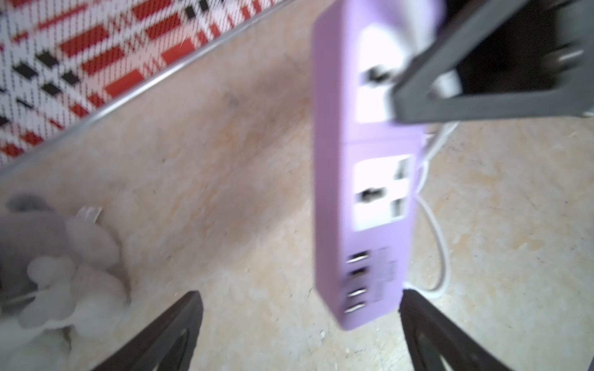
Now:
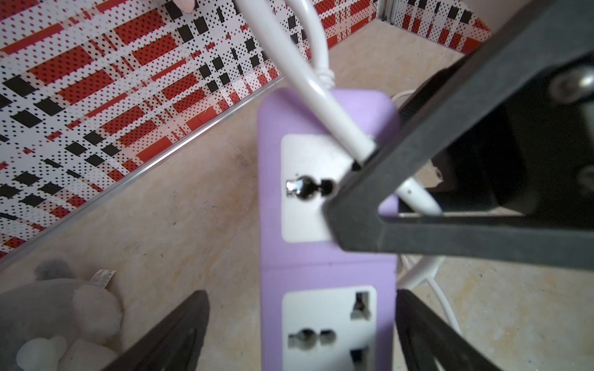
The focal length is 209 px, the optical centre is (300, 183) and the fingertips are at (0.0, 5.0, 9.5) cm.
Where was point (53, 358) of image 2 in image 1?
[66, 275]
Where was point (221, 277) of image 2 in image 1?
[222, 208]
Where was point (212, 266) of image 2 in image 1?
[211, 199]
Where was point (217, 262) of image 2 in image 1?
[215, 195]
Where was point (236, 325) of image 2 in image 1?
[241, 247]
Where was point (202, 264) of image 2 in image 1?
[200, 198]
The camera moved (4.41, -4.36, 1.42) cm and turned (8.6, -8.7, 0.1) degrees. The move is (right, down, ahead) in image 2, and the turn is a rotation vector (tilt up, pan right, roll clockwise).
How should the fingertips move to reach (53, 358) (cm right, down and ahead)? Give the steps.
Match in image 1: (66, 275)
Lens distortion: small
Without the rotation = (66, 275) rotated by (-8.6, 8.7, -0.1) degrees = (114, 299)
Disparity in x = 114 - 53 = 61 px
Pixels from centre = 114 - 300 = -186 px
Depth = (focal length * move right - pixels from centre * move ahead) / disparity = (209 * 4.41 - (-186) * 1.42) / 61 = (921.69 - (-264.12)) / 61 = 1185.81 / 61 = 19.4 cm
Right of the camera ≈ -23.0 cm
Down from the camera ≈ 15.3 cm
From the fingertips = (right, down, depth) - fingertips = (-23.0, 15.3, 19.4) - (0.0, 5.0, 9.5) = (-23.0, 10.3, 9.9) cm
Between the fingers? no
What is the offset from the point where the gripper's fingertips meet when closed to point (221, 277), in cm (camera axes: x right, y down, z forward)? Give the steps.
Match in image 1: (222, 208)
Lens distortion: small, but non-square pixels can throw off triangulation
Estimated depth ≈ 29.6 cm
Right of the camera ≈ -11.1 cm
Down from the camera ≈ 12.5 cm
From the fingertips = (right, down, depth) - fingertips = (-11.1, 12.5, 29.6) - (0.0, 5.0, 9.5) = (-11.1, 7.5, 20.1) cm
Between the fingers? no
